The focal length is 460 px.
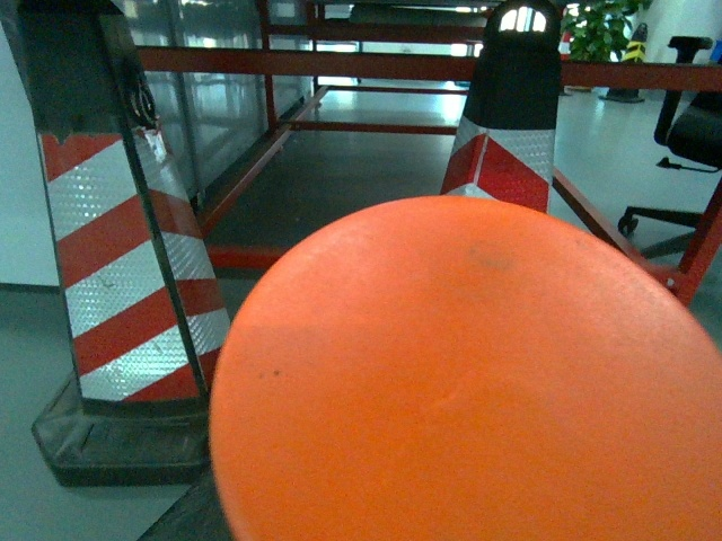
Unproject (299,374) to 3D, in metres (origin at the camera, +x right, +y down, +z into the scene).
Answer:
(-0.011, 0.015, 0.073)

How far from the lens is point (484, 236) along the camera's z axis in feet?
0.301

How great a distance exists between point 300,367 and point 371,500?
0.024 metres

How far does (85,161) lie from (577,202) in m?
1.340

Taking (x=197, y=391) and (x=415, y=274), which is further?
(x=197, y=391)

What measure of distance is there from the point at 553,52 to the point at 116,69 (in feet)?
1.736

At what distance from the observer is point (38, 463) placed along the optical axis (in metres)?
0.739

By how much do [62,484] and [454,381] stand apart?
2.782 ft

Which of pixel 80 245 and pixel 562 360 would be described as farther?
pixel 80 245

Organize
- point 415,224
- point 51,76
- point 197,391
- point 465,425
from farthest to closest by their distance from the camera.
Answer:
1. point 197,391
2. point 51,76
3. point 415,224
4. point 465,425

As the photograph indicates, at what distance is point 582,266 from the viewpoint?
0.284ft

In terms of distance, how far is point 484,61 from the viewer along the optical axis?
23.35 inches

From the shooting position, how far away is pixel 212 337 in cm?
76.2

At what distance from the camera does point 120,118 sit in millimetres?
541

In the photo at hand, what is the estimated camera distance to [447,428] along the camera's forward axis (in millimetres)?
66

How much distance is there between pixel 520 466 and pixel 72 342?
74.9cm

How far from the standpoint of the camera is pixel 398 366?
7.2cm

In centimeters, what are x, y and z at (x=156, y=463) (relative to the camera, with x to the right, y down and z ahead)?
(-31.4, 27.5, 67.8)

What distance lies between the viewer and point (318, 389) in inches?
2.81

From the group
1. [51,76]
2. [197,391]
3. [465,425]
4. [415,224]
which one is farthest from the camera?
[197,391]

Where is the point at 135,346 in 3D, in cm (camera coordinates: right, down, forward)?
(-34.1, 9.8, 67.2)

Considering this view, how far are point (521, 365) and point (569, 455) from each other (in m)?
0.015

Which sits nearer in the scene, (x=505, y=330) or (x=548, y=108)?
(x=505, y=330)
